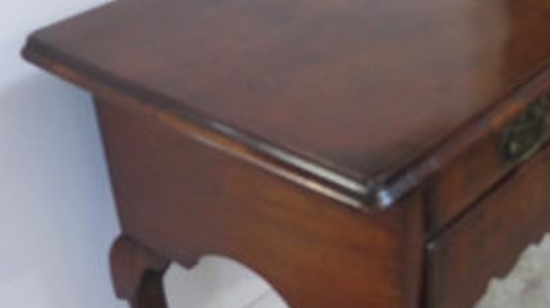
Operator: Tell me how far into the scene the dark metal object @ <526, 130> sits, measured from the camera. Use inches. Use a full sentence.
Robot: The distance from the camera to the dark metal object @ <526, 130> is 53.7 in.
